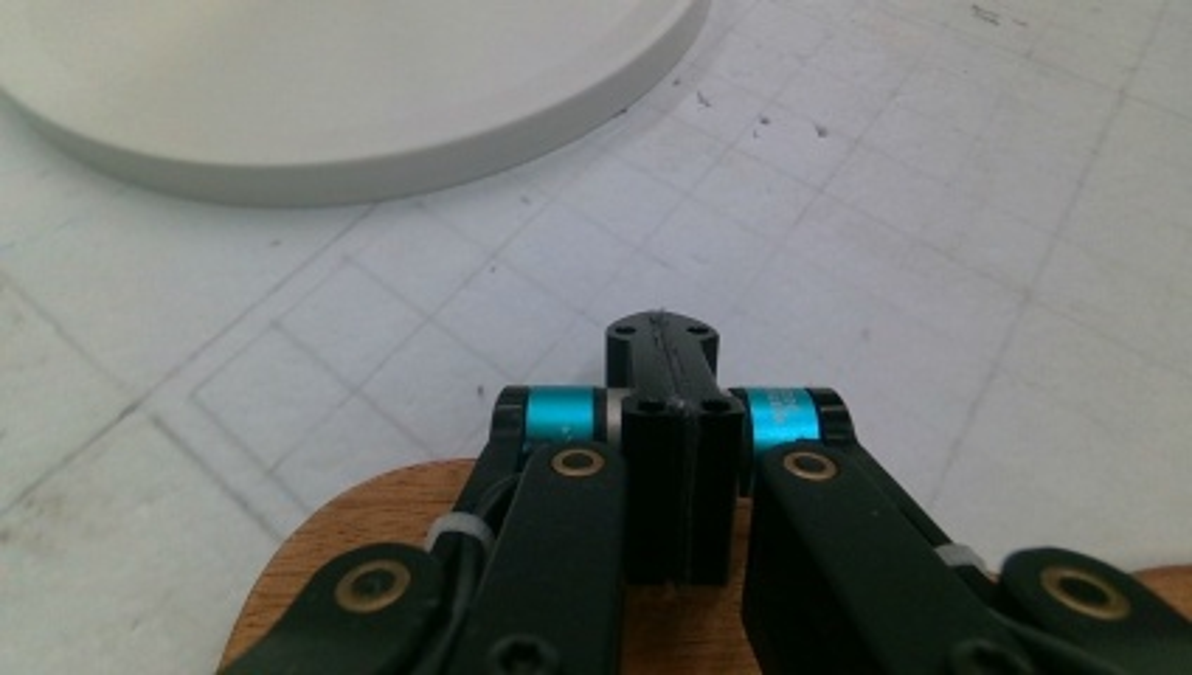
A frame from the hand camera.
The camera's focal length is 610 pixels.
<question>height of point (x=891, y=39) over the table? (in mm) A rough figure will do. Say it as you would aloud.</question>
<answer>Zero millimetres.</answer>
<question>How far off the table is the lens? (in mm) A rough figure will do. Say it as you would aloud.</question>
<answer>One hundred five millimetres.</answer>
